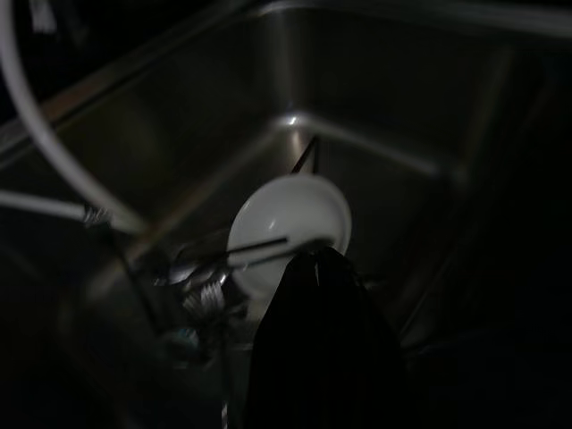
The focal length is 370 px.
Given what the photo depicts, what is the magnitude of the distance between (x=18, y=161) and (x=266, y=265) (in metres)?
0.264

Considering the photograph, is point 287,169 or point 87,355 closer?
point 87,355

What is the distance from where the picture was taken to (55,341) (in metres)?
0.368

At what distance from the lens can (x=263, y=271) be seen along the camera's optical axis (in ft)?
1.428

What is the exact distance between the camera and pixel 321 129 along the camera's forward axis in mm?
579

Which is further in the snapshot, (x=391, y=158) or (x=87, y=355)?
(x=391, y=158)

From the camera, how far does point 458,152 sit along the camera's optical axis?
46.7 centimetres

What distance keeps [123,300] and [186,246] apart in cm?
9.7

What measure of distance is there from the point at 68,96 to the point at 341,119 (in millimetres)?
363

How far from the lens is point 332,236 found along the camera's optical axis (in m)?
0.434

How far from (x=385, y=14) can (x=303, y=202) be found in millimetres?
238

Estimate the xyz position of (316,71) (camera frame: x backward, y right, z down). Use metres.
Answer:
(-0.520, 0.038, -0.203)

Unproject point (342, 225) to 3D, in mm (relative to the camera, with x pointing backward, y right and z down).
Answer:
(-431, 62, 13)

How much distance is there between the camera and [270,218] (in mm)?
458

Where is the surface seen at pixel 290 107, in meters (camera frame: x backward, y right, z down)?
(-0.575, 0.001, -0.168)

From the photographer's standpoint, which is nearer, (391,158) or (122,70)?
(122,70)

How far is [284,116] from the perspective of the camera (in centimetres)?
57.7

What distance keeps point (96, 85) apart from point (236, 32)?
180 mm

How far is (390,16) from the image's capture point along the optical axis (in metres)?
0.420

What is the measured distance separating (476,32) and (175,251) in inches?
16.67

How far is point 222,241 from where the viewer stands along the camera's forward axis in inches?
18.60
